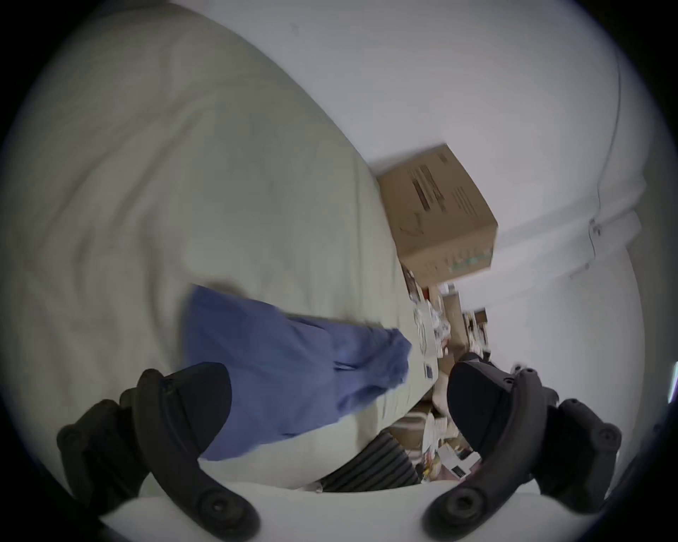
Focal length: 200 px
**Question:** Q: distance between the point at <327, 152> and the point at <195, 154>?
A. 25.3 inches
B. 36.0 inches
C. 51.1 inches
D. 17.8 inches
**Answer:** D.

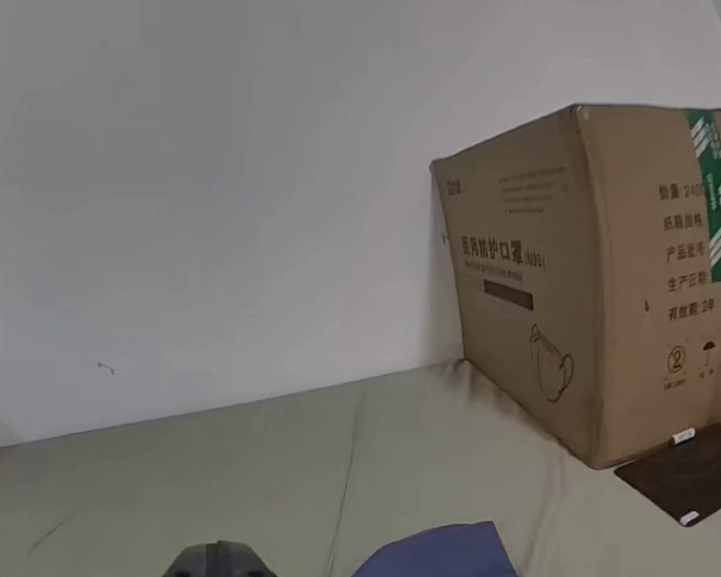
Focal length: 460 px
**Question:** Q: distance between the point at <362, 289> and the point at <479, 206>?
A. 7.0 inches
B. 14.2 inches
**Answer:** B.

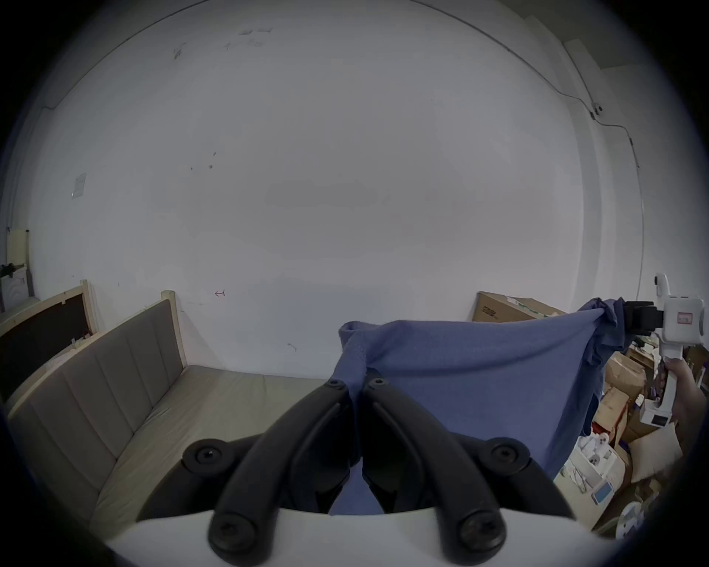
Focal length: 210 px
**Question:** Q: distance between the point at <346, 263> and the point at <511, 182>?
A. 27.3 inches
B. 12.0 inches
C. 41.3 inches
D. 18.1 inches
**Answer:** C.

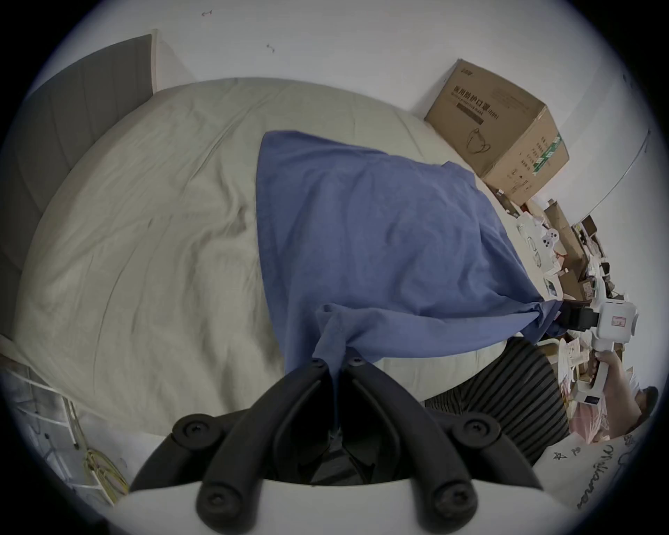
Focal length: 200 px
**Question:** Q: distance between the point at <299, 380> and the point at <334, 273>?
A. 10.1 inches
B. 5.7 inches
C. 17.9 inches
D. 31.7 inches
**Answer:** B.

